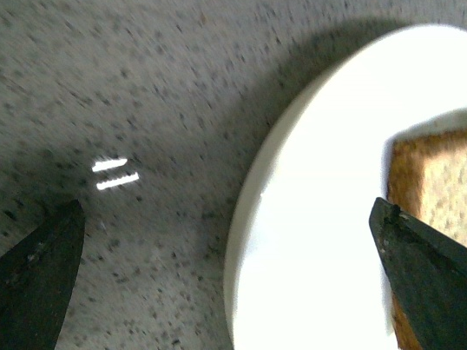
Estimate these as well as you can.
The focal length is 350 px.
Query: From the wrist camera view, how far is the bread at pixel x=428, y=172 from the fingertips? Reply in plain English.
Result: Measured at the fingertips, my distance to the bread at pixel x=428, y=172 is 10.0 centimetres.
